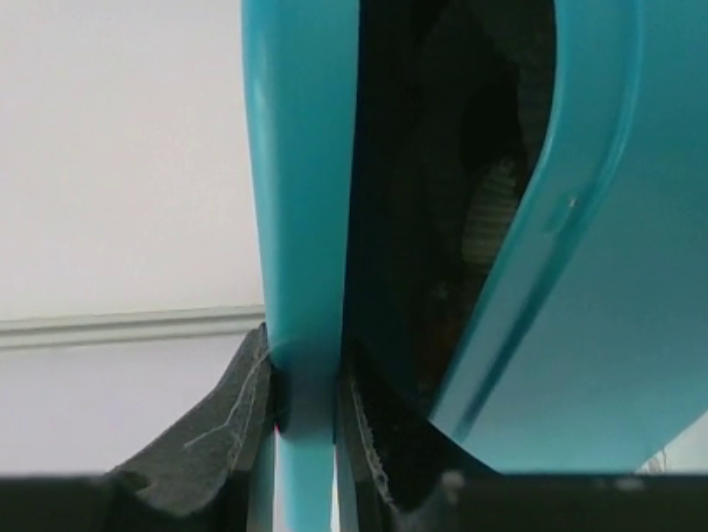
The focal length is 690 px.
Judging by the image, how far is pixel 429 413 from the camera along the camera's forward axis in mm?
132

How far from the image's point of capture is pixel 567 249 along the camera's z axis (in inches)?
3.56

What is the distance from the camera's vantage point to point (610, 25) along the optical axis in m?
0.075

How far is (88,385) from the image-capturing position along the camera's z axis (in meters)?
0.805

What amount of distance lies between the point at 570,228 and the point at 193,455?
5.4cm

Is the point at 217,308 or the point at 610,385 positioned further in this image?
the point at 217,308

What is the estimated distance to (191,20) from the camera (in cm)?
36.0

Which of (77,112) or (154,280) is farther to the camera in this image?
(154,280)

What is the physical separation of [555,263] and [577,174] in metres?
0.016

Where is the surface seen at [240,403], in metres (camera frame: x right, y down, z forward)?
(-0.017, 0.020, 0.100)

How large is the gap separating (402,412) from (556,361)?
3.2 centimetres

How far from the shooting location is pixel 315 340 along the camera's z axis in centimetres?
11.0

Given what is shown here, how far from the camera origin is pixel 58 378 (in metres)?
0.802

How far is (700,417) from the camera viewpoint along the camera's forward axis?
14.6 centimetres

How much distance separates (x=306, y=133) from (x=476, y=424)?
77 mm

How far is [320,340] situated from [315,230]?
2.6cm

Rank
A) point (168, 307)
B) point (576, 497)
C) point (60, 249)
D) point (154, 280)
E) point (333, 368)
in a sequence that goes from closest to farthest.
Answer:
point (576, 497) < point (333, 368) < point (60, 249) < point (154, 280) < point (168, 307)

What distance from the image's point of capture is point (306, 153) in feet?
0.262

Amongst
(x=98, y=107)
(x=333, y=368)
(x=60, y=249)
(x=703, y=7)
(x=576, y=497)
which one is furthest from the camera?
(x=60, y=249)

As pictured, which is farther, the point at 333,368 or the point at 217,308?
the point at 217,308

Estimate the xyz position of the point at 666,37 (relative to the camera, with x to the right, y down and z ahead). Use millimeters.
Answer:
(34, -25, 74)

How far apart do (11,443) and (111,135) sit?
19.20 inches

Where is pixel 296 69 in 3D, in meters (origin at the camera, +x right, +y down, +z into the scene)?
(-0.006, -0.021, 0.073)
